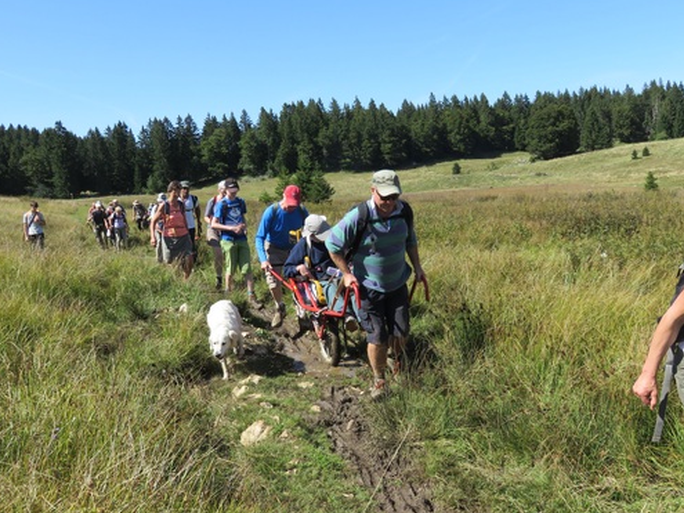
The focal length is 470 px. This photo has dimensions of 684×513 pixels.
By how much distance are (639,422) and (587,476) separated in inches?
20.7

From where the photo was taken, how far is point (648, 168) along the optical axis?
5130cm

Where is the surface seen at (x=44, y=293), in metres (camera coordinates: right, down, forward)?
(-3.24, 0.41, 5.26)

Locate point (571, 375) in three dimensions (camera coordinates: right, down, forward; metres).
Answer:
(1.76, 0.91, 3.54)

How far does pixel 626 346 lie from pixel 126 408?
11.8 ft

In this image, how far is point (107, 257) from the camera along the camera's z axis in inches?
313

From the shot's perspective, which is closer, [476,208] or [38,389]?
[38,389]

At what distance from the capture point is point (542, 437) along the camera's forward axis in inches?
119

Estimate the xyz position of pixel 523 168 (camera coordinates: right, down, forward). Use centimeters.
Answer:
(2788, -1357, 7131)

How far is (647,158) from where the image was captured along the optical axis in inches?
2298

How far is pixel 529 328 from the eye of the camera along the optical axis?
4202 mm

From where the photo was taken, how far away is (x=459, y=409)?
11.7ft

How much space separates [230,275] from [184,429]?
475 cm

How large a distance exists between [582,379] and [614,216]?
7.43 metres

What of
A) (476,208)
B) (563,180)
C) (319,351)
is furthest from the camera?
(563,180)

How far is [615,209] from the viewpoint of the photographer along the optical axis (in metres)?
10.7

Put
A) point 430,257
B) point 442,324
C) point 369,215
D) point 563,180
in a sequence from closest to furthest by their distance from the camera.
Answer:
point 369,215 → point 442,324 → point 430,257 → point 563,180

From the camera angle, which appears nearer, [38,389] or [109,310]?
[38,389]

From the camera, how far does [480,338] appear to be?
4.38 metres

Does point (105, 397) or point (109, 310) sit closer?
point (105, 397)

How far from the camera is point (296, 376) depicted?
4845 millimetres

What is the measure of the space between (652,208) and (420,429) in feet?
32.6

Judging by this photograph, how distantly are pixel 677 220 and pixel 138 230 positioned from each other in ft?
58.4
